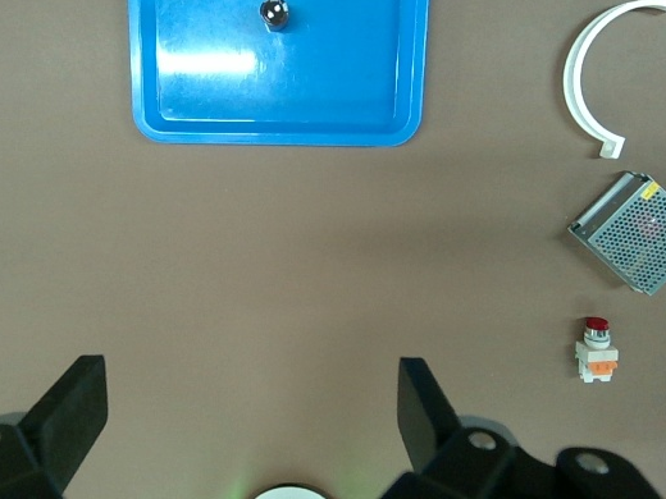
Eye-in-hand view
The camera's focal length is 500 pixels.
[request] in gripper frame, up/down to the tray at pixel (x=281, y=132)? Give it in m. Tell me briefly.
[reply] 0.101 m up in the wrist view.
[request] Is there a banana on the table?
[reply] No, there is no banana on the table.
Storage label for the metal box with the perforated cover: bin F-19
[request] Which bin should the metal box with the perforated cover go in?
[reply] Bin F-19
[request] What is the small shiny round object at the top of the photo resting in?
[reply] The blue tray
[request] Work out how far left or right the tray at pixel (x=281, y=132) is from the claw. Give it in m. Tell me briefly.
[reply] Probably 0.007 m right.
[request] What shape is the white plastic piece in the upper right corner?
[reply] A curved arc
